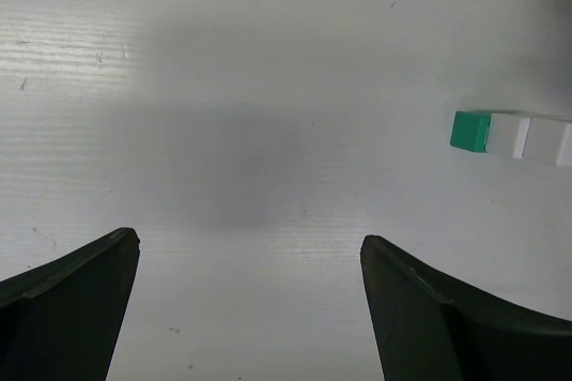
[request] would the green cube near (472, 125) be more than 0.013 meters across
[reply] Yes.
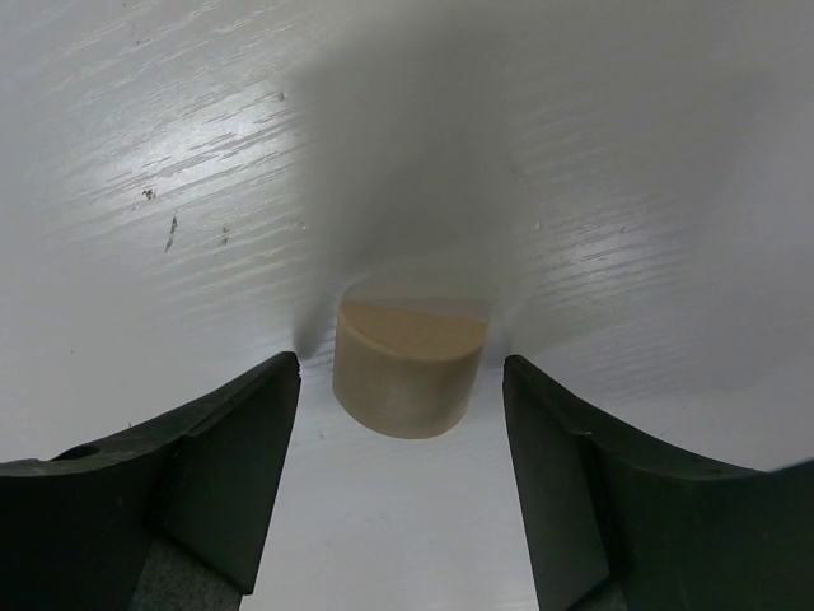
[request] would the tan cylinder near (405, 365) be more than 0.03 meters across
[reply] Yes.
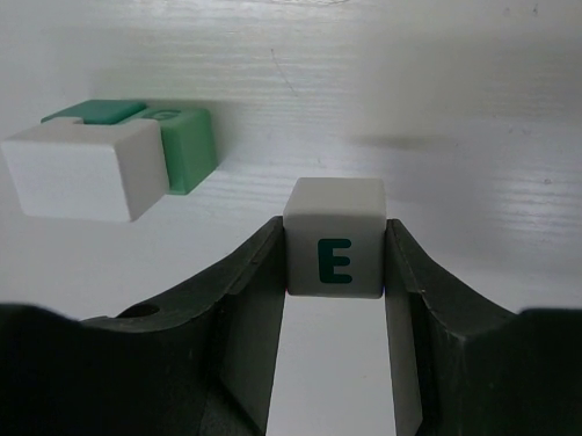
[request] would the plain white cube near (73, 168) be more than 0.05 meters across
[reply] No.
